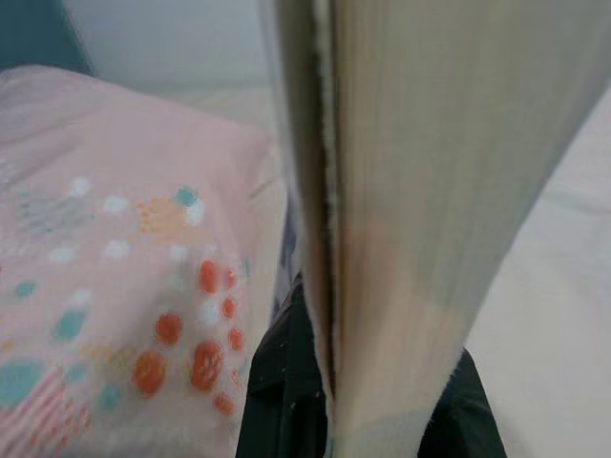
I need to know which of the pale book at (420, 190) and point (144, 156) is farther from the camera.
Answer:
Point (144, 156)
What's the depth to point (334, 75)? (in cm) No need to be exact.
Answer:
6cm
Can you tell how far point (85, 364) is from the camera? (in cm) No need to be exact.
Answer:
27cm
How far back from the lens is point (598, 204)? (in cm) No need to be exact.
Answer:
61cm
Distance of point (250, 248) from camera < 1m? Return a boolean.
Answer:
True
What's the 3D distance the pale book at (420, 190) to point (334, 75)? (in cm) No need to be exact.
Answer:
2cm
